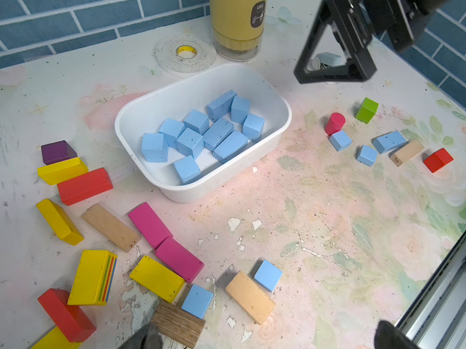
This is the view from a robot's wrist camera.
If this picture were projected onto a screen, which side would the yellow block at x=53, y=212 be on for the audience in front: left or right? Left
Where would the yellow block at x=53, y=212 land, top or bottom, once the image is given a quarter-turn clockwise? Top
